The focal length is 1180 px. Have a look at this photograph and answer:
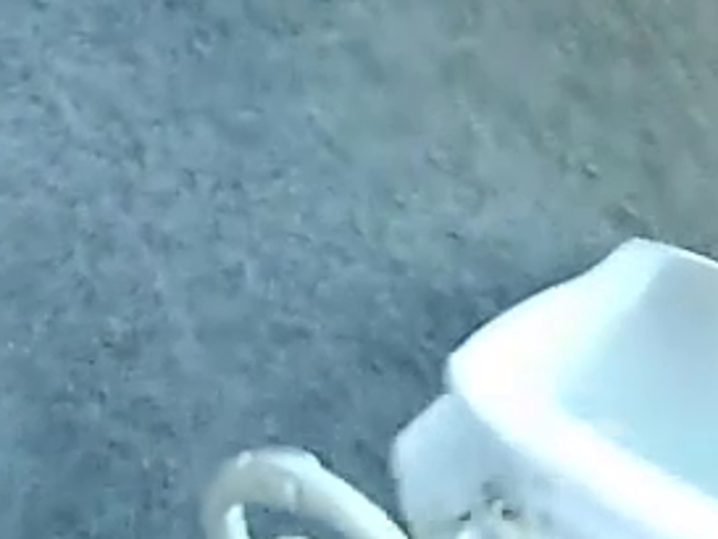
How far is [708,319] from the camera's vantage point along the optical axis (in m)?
0.285

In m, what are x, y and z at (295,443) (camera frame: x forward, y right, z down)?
(0.254, -0.014, 0.037)

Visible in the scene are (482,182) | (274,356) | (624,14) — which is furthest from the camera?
(624,14)

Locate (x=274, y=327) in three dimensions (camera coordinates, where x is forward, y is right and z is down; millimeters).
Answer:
(273, -19, 13)

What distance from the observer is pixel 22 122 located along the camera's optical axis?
29.4 cm

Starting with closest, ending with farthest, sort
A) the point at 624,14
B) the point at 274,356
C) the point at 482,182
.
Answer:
the point at 274,356, the point at 482,182, the point at 624,14

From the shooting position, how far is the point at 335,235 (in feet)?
0.972

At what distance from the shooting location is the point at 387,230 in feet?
0.992

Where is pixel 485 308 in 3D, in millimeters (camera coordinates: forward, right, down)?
(294, 31, 10)

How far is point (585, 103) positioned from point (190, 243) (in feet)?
0.446

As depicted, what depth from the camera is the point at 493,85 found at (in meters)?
0.350

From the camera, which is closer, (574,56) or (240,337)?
(240,337)

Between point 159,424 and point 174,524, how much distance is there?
0.024 m

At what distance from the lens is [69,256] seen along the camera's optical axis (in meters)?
0.271

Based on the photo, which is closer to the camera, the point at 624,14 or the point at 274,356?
the point at 274,356

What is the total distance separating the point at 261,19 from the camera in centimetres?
34.1

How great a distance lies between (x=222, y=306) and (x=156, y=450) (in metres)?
0.042

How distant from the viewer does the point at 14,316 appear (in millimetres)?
257

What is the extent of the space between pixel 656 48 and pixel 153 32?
0.521 feet

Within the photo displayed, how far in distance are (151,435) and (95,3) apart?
13.5 centimetres

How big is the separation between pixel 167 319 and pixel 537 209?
11.0 centimetres

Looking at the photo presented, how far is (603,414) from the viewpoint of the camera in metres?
0.267

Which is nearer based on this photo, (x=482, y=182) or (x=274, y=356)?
(x=274, y=356)
